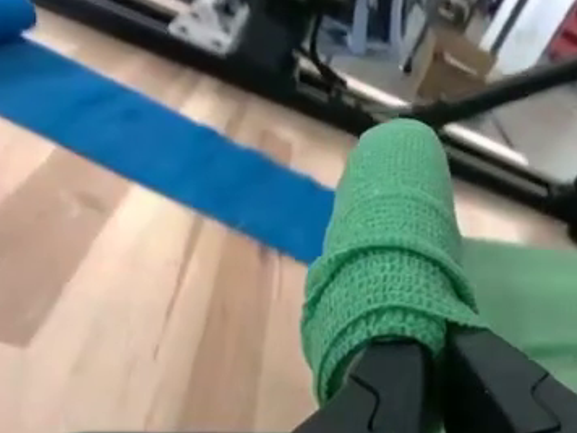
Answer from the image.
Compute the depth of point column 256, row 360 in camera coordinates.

About 9.5 inches

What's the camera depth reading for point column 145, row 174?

About 13.0 inches

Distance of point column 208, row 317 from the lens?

About 10.0 inches

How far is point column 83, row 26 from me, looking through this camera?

About 18.6 inches

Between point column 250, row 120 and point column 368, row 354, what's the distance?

About 15.0 inches

